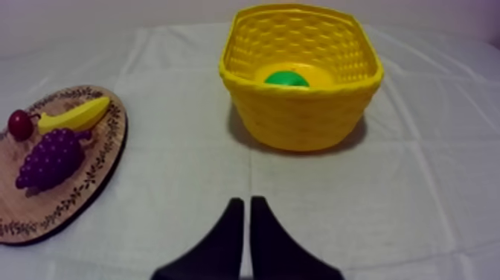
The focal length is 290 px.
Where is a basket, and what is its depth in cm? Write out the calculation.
Location: (305, 119)
Opposite edges: (219, 63), (376, 91)
Apparent size = √((376 − 219)² + (91 − 63)²) = 159 px
Real size ≈ 16.5 cm
Depth = focal length × real size ÷ apparent size = 290 × 16.5 ÷ 159 = 30.1 cm
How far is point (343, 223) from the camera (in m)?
0.276
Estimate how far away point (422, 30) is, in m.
0.586
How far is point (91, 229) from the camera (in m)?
0.270
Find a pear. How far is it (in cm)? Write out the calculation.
Location: (286, 77)
Opposite edges: (266, 78), (303, 78)
Apparent size = 303 − 266 = 37 px
Real size ≈ 4.7 cm
Depth = focal length × real size ÷ apparent size = 290 × 4.7 ÷ 37 = 36.8 cm
